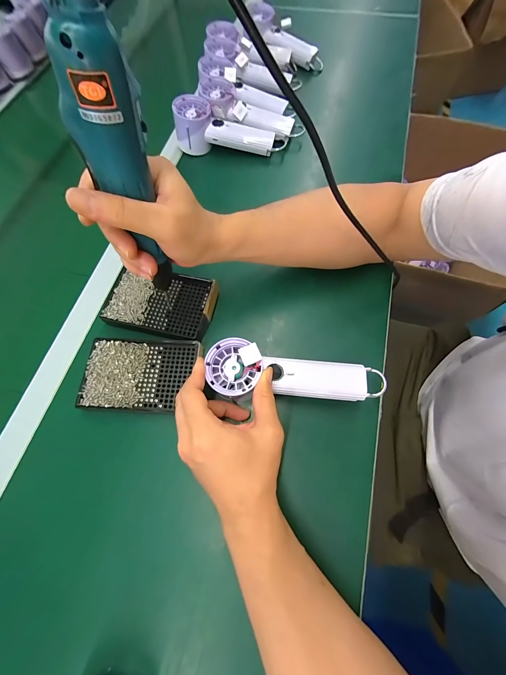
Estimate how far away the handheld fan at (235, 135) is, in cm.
44.8
